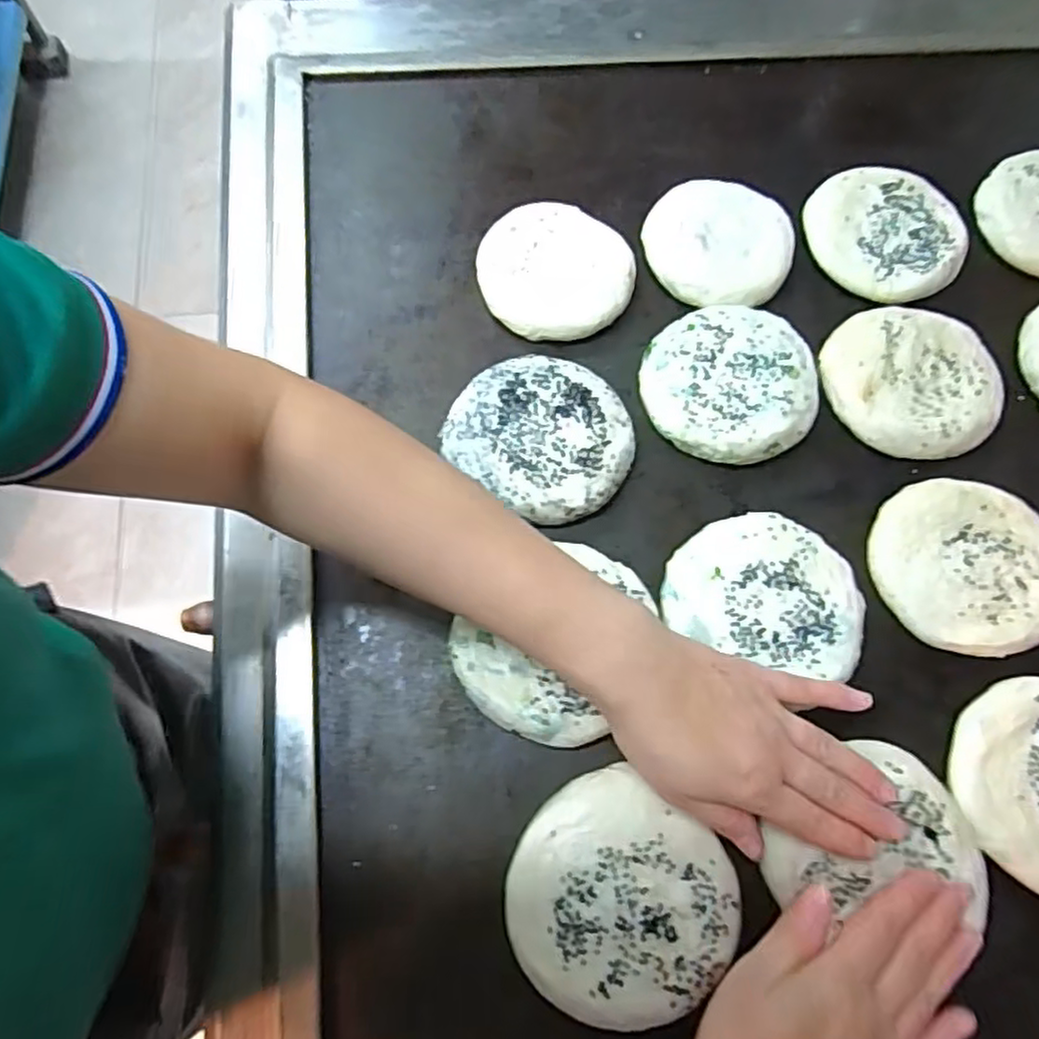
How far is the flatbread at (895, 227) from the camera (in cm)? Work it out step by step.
Opposite edges: (804, 235), (969, 236)
Real size ≈ 12.7 cm
Apparent size = √((969 - 804)² + (236 - 235)²) = 165 px
Focal length ≈ 680 px
Depth = focal length × real size / apparent size = 680 × 12.7 / 165 = 52.3 cm
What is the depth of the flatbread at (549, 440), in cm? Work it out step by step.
Opposite edges: (470, 379), (618, 490)
Real size ≈ 12.5 cm
Apparent size = √((618 - 470)² + (490 - 379)²) = 185 px
Depth = focal length × real size / apparent size = 680 × 12.5 / 185 = 45.9 cm
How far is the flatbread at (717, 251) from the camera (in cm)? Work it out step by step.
Opposite edges: (640, 242), (795, 242)
Real size ≈ 11.7 cm
Apparent size = 795 - 640 = 155 px
Depth = focal length × real size / apparent size = 680 × 11.7 / 155 = 51.3 cm
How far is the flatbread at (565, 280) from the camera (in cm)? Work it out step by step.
Opposite edges: (475, 271), (636, 271)
Real size ≈ 11.9 cm
Apparent size = 636 - 475 = 161 px
Depth = focal length × real size / apparent size = 680 × 11.9 / 161 = 50.3 cm
